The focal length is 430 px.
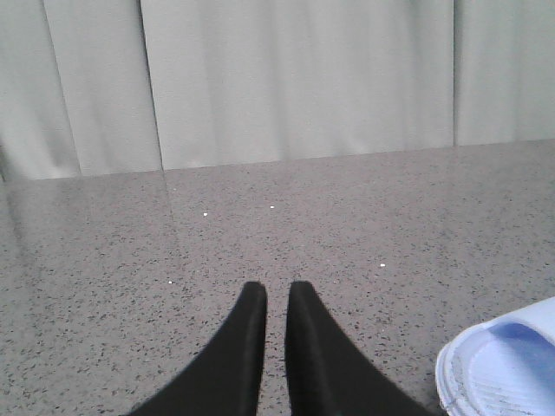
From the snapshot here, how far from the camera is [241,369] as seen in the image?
73 mm

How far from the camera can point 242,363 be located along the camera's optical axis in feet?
0.246

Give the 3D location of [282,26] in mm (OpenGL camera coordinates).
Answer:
(6, 230, -601)

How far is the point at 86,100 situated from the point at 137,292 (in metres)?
0.373

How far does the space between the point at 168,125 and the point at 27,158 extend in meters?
0.212

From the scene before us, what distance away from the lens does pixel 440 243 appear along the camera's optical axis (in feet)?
1.180

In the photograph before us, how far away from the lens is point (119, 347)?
0.265m

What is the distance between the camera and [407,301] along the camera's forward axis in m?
0.287

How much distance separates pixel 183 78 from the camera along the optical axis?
0.589 metres

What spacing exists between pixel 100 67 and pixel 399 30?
0.414m

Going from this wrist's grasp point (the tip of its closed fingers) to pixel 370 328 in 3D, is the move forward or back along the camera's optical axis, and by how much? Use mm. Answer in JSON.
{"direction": "forward", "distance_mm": 147}

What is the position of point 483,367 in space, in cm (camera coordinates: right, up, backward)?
(9.5, -8.2, -20.0)

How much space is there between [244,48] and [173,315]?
0.409 m

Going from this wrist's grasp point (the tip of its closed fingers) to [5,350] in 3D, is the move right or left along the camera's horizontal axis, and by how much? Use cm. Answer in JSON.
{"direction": "left", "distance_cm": 17.1}

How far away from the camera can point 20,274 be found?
364mm

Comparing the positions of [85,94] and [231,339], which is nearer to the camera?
[231,339]

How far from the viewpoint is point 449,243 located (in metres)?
0.359

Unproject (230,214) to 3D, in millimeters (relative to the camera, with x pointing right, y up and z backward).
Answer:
(-51, -25, -453)

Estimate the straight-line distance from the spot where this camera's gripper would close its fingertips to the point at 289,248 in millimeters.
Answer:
256

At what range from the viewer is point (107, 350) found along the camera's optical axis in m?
0.263

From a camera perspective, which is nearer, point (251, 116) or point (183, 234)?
point (183, 234)

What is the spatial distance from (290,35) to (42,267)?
0.430m

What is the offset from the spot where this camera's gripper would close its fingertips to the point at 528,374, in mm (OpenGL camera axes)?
(115, -51, -81)

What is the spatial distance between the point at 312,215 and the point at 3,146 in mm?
478

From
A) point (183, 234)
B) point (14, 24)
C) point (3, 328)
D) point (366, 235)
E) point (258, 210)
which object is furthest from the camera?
point (14, 24)

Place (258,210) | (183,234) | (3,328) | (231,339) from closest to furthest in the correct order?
(231,339) < (3,328) < (183,234) < (258,210)

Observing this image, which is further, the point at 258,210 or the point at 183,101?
the point at 183,101
